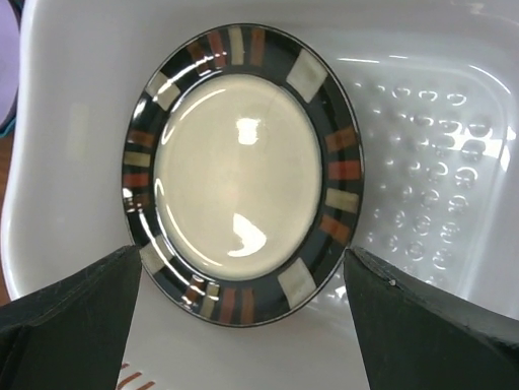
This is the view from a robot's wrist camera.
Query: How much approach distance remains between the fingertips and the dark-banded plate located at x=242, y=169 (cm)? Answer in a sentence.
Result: In the gripper's forward direction, the gap from the tips to the dark-banded plate measures 13.6 cm.
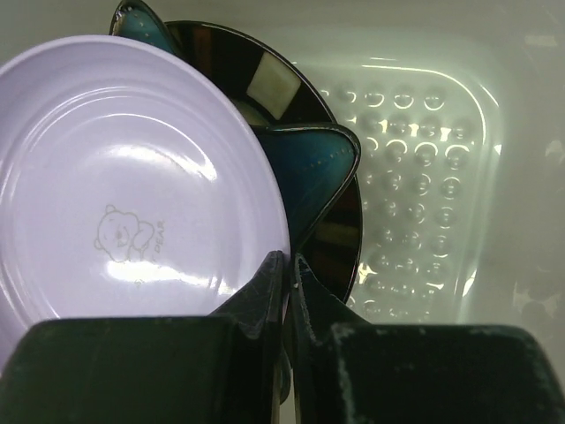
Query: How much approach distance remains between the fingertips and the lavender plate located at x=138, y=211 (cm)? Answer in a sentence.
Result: In the gripper's forward direction, the gap from the tips to the lavender plate measures 4.0 cm.
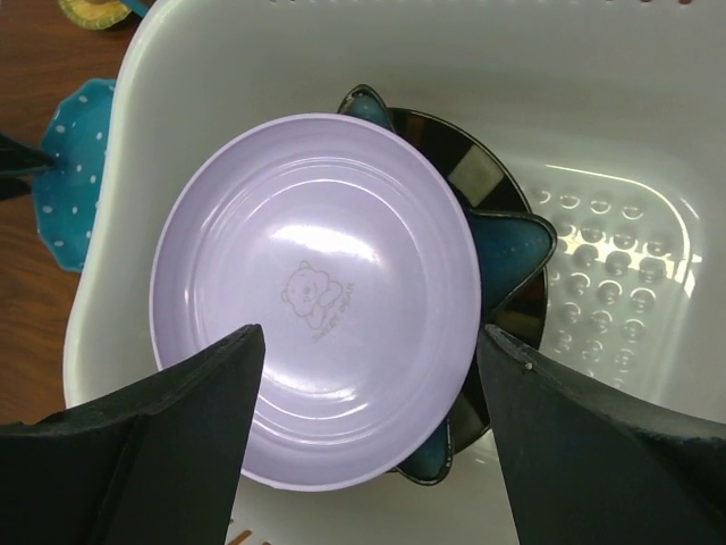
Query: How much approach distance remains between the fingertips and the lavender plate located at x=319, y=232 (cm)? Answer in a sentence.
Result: In the gripper's forward direction, the gap from the tips to the lavender plate located at x=319, y=232 measures 10.2 cm.
